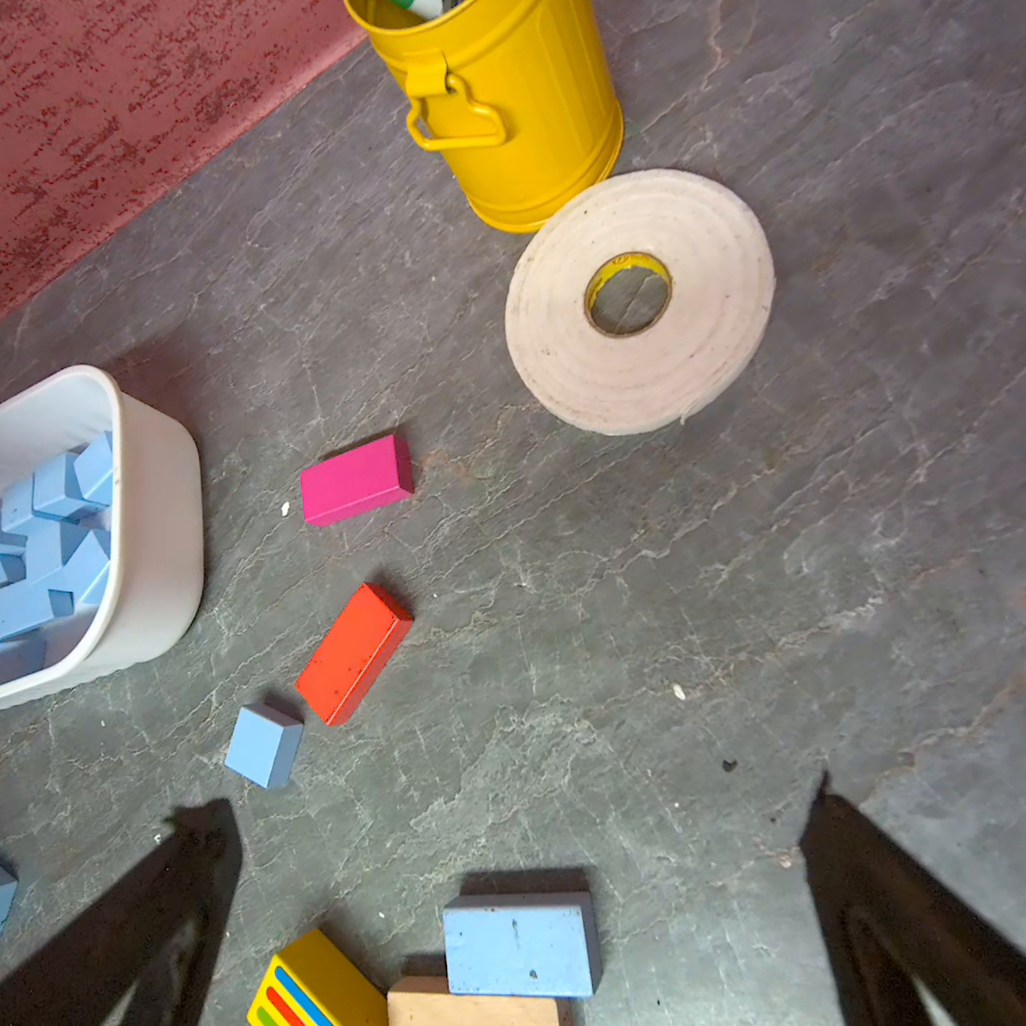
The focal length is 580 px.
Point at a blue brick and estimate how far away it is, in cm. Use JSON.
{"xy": [519, 943], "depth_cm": 22.5}
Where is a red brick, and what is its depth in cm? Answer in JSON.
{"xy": [355, 654], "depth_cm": 28.1}
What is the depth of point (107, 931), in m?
0.068
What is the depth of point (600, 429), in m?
0.267
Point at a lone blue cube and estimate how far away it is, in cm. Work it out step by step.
Location: (264, 746)
Opposite edges: (231, 736), (296, 755)
Apparent size = √((296 − 231)² + (755 − 736)²) = 68 px
Real size ≈ 3.5 cm
Depth = focal length × real size / apparent size = 580 × 3.5 / 68 = 29.9 cm
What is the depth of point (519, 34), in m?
0.220
